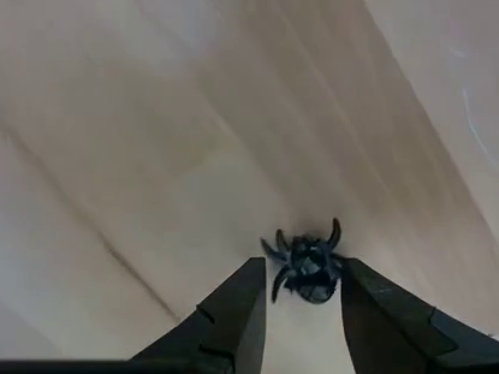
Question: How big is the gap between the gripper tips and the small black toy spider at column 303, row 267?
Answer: approx. 0.7 cm

